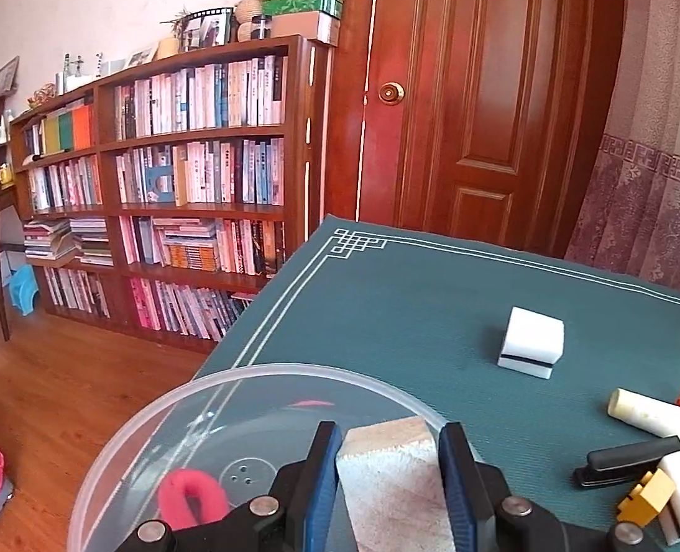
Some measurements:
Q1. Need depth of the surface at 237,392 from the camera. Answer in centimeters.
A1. 22.9 centimeters

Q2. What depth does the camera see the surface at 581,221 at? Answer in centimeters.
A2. 84.2 centimeters

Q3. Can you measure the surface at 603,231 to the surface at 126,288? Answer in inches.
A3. 65.7 inches

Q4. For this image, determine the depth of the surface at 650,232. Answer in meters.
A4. 0.537 meters

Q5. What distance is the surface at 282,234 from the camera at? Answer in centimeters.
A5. 118.3 centimeters

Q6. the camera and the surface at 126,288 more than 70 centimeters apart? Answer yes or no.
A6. Yes

